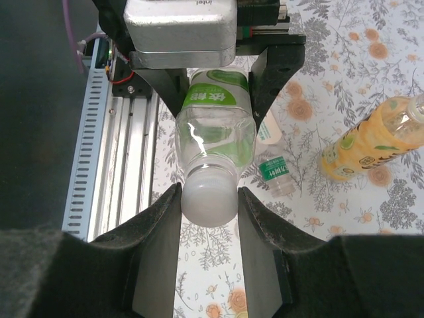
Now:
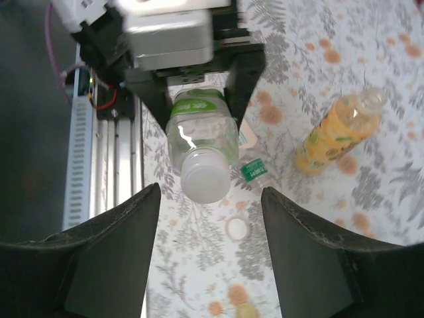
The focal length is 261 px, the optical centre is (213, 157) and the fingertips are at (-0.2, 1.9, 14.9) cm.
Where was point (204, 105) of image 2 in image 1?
[222, 96]
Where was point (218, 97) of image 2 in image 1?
[241, 86]
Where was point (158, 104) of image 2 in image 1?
[170, 91]
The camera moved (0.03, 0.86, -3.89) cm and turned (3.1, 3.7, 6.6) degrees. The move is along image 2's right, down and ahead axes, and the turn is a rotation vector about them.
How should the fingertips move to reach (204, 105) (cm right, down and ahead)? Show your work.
In image 1: (222, 96)
Lens distortion: small
Corrected for the turn = (222, 96) rotated by (-3.1, -3.7, -6.6) degrees = (199, 111)
Disparity in y = 111 − 105 = 6 px, too small to triangulate
Depth ≈ 22.2 cm
Right of the camera = (x − centre x) × depth / focal length = (204 − 213) × 22.2 / 261 = -0.8 cm
Down from the camera = (y − centre y) × depth / focal length = (105 − 157) × 22.2 / 261 = -4.4 cm
From the fingertips = (right, down, depth) − fingertips = (-0.8, -4.4, 22.2) − (-0.2, 1.9, 14.9) = (-0.6, -6.3, 7.3) cm
Between the fingers? no
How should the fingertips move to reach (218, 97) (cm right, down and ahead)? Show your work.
In image 1: (241, 86)
Lens distortion: small
Corrected for the turn = (241, 86) rotated by (-3.1, -3.7, -6.6) degrees = (216, 99)
Disparity in x = 216 − 218 = -2 px, too small to triangulate
Depth ≈ 24.2 cm
Right of the camera = (x − centre x) × depth / focal length = (218 − 213) × 24.2 / 261 = 0.5 cm
Down from the camera = (y − centre y) × depth / focal length = (97 − 157) × 24.2 / 261 = -5.6 cm
From the fingertips = (right, down, depth) − fingertips = (0.5, -5.6, 24.2) − (-0.2, 1.9, 14.9) = (0.7, -7.5, 9.3) cm
Between the fingers? no
